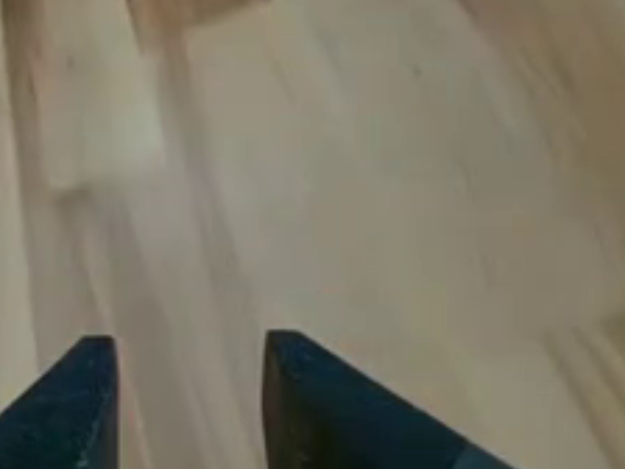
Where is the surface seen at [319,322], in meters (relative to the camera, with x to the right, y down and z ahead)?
(0.001, 0.019, 0.206)

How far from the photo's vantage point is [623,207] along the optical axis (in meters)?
0.212

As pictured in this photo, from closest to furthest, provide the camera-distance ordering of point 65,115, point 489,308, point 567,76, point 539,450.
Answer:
point 539,450
point 489,308
point 567,76
point 65,115

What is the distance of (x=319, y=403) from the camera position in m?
0.087

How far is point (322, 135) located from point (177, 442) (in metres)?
0.091

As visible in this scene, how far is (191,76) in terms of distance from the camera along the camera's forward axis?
266 mm

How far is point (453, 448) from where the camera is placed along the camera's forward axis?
80mm

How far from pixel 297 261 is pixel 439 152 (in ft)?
0.147

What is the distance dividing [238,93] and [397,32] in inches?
1.83

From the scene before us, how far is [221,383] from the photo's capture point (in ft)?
0.655

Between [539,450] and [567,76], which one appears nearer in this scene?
[539,450]

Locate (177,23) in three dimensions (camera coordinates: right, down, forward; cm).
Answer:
(-4.3, -6.7, 28.3)

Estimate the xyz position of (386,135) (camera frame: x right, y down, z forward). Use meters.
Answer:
(0.017, -0.025, 0.237)

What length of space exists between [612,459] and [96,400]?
0.122 meters

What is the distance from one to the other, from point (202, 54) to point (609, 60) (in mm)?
108

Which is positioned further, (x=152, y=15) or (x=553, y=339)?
(x=152, y=15)

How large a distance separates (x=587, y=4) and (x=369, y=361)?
0.118 metres

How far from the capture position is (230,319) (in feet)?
0.689

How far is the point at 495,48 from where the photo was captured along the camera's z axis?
250 mm

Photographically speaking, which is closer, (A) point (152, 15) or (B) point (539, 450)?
(B) point (539, 450)

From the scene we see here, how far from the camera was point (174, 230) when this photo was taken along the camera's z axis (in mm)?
230

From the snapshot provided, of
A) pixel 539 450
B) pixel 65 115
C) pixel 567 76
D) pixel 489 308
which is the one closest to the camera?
pixel 539 450

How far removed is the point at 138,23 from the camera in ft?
0.943
